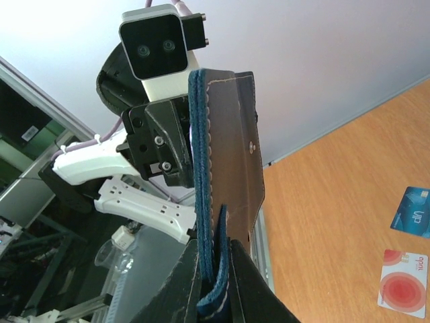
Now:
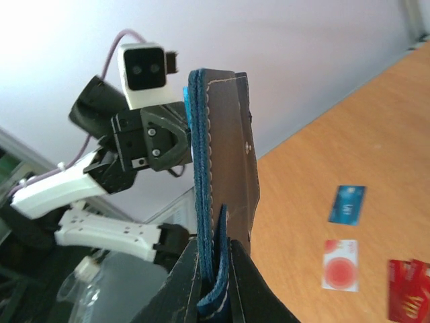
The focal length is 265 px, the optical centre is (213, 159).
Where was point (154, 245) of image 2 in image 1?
[188, 230]
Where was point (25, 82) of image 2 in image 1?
[70, 48]
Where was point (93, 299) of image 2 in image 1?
[127, 267]
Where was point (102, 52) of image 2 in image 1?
hidden
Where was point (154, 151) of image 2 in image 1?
moved
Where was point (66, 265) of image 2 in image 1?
[106, 225]
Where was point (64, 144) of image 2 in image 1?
[105, 114]
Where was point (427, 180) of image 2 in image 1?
out of view
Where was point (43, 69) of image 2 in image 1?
[86, 35]
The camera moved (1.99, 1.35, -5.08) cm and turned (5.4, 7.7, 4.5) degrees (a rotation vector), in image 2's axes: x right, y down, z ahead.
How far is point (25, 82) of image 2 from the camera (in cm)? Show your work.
Same point in image 1: (70, 48)
Lens distortion: small
Without the rotation = (70, 48) rotated by (-5.4, -7.7, -4.5) degrees = (18, 81)
Shift in x = 18 − 25 = -7 px, too small to triangulate
Depth by eye ≈ 63.2 cm
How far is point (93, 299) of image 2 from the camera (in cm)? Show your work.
Same point in image 1: (127, 267)
Lens distortion: small
Without the rotation = (127, 267) rotated by (-5.4, -7.7, -4.5) degrees = (91, 313)
Shift in y = 313 − 299 = 14 px
Pixels from centre = 313 − 159 = 154 px
Depth = (focal length × move down − pixels from centre × move ahead) / shift = (265 × 1.35 − 154 × (-5.08)) / 14 = (357.75 − (-782.32)) / 14 = 1140.07 / 14 = 81.4 cm
